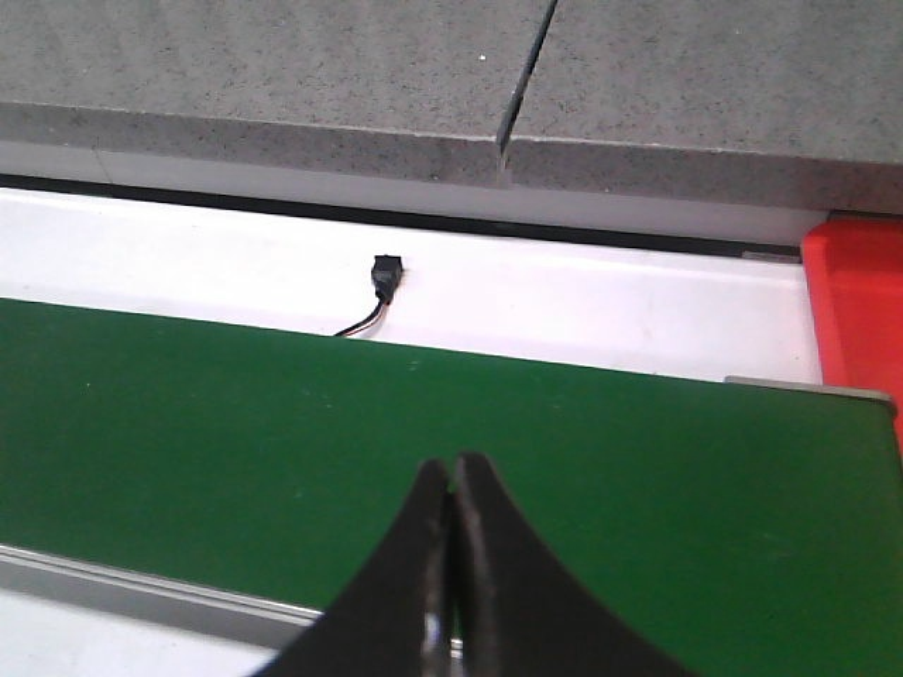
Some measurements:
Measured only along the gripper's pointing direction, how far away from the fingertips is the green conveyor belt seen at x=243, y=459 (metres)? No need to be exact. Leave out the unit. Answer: 0.20
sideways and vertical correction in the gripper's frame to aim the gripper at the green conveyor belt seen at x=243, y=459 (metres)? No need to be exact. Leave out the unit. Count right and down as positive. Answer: (-0.11, 0.11)
